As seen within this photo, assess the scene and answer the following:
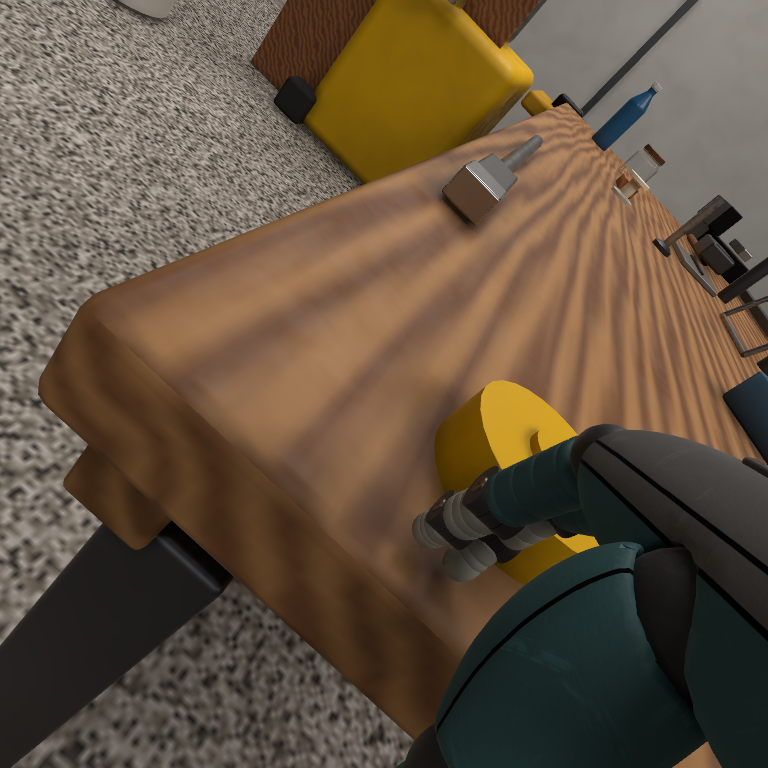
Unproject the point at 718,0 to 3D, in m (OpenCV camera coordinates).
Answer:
(2.448, -2.806, 4.384)

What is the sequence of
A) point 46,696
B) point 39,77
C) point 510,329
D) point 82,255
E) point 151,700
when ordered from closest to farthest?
point 510,329 < point 46,696 < point 151,700 < point 82,255 < point 39,77

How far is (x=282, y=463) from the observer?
0.566 feet

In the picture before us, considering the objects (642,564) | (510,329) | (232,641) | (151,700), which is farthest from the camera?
(232,641)

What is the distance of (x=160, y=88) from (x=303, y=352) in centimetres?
226.4

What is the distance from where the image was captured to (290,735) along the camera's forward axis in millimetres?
1007

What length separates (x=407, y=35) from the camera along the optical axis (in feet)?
8.043

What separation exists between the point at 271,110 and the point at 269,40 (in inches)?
15.50

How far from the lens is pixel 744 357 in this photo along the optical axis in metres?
1.081

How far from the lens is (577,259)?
25.11 inches

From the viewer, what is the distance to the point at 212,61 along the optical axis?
2.536 metres

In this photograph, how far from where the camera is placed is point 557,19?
4733mm

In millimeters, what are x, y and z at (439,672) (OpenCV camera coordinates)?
(17, 87, 181)

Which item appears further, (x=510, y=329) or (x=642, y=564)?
(x=510, y=329)

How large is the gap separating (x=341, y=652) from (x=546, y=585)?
0.435ft

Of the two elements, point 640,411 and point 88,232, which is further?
point 88,232

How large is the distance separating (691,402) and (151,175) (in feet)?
5.351

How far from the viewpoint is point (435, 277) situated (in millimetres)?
337

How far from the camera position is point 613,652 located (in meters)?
0.068

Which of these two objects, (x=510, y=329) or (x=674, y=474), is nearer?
(x=674, y=474)

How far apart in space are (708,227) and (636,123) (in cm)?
312.8

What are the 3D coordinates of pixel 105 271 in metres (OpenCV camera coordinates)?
(-0.641, -0.259, 1.380)

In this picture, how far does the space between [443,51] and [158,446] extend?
266.0 centimetres
